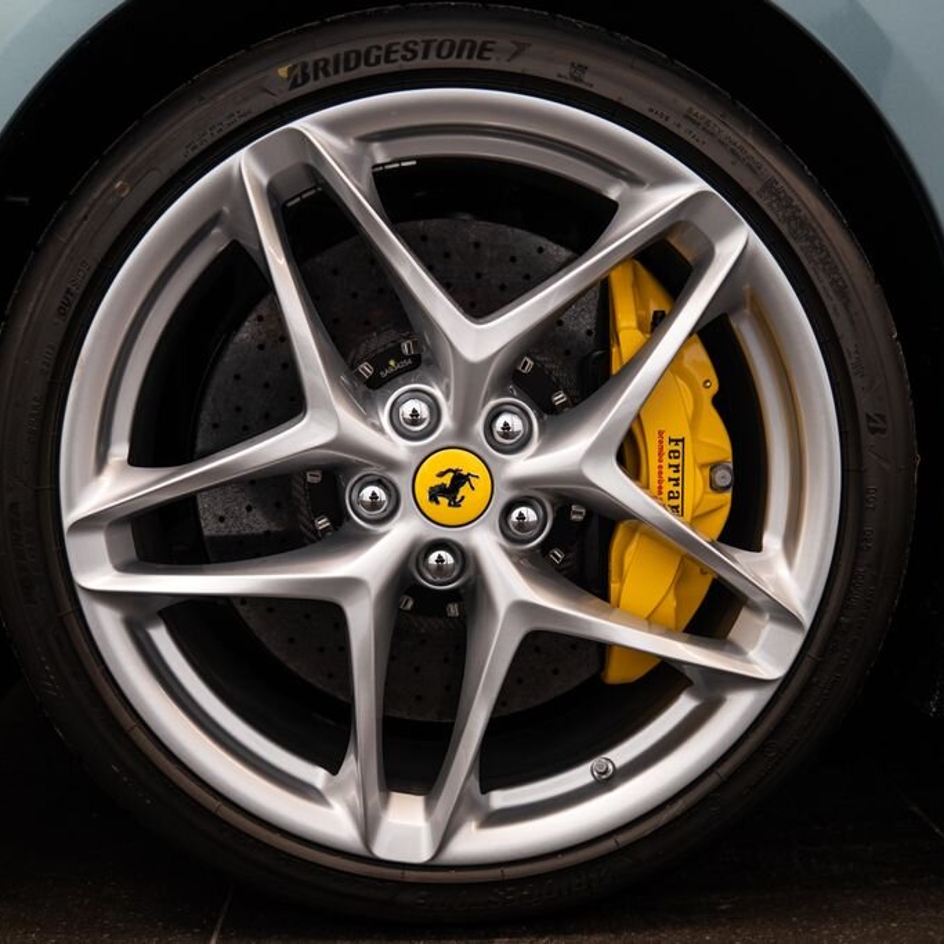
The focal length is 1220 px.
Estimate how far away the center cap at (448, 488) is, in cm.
86.8
